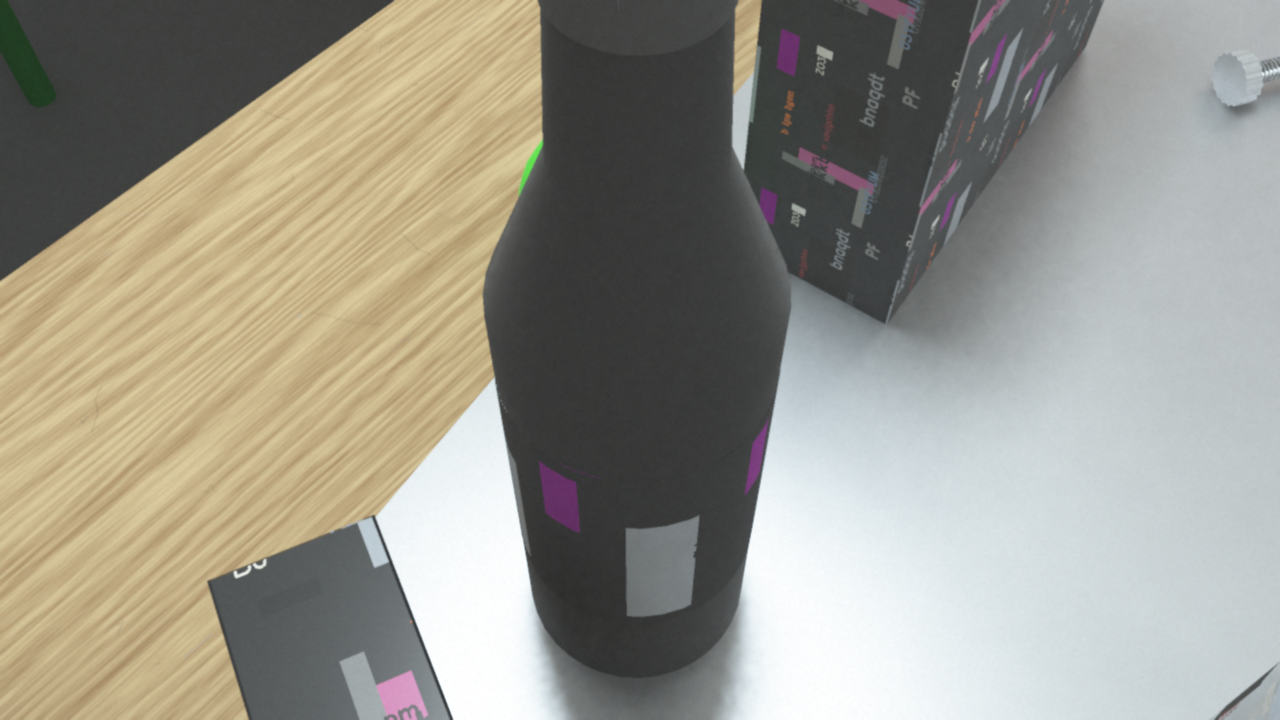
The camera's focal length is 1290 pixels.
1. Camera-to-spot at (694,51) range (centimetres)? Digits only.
18.3
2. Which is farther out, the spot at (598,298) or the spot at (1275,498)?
spot at (1275,498)
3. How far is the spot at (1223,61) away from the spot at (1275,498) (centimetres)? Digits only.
16.9
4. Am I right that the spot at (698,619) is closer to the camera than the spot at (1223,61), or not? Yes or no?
yes
